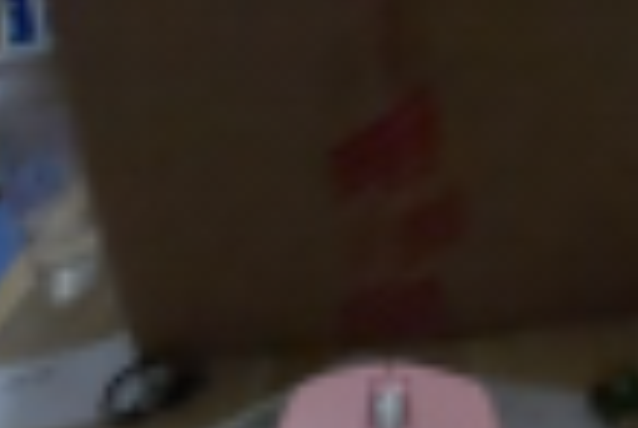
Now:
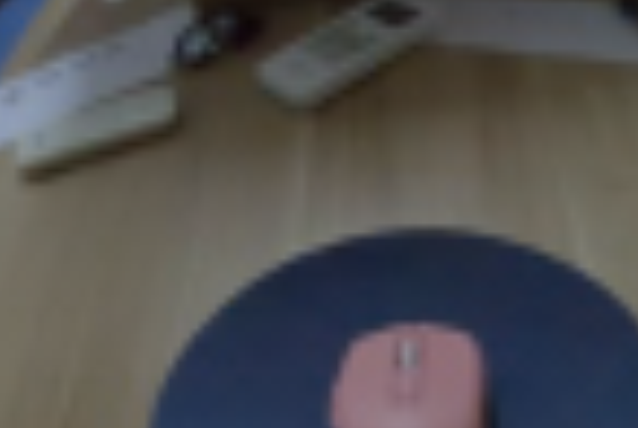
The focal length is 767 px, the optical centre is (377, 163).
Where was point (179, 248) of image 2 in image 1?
out of view
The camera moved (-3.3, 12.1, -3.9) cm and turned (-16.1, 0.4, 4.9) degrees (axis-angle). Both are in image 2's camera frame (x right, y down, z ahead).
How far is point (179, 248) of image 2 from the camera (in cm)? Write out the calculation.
Match in image 1: out of view, so can't triangulate
Estimated depth ≈ 41.8 cm
